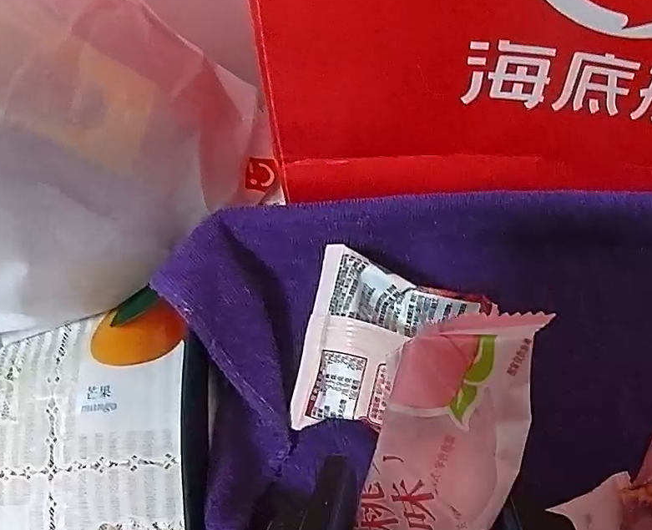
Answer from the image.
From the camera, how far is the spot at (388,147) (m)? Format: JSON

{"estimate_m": 0.186}

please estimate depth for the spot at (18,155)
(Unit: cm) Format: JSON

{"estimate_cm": 13.1}

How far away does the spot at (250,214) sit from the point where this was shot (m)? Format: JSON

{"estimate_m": 0.194}

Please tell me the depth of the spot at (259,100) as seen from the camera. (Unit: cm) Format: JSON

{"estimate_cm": 25.5}

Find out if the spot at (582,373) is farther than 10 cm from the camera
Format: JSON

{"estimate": true}

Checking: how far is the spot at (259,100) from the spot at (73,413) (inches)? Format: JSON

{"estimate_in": 6.8}

